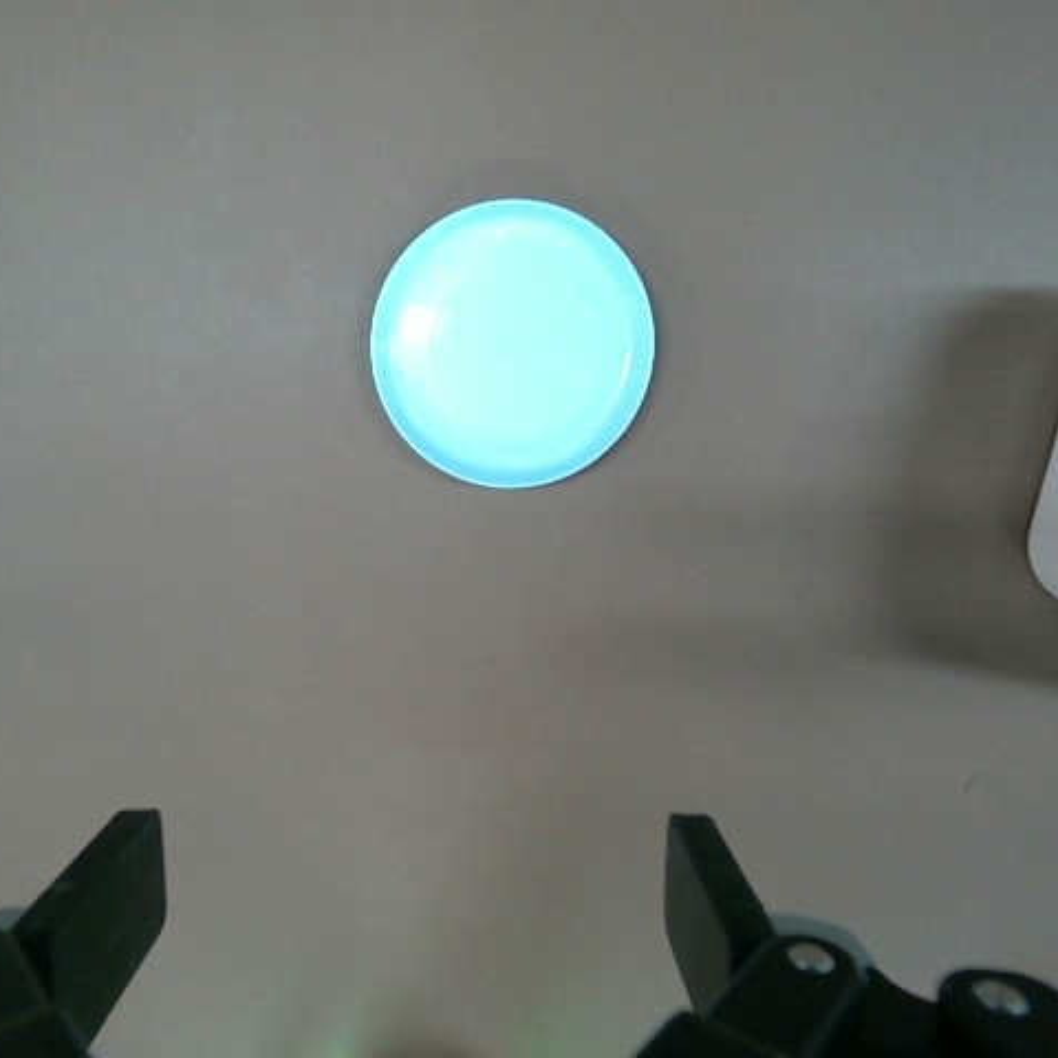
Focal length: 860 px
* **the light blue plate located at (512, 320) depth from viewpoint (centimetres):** 57
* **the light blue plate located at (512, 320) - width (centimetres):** 18
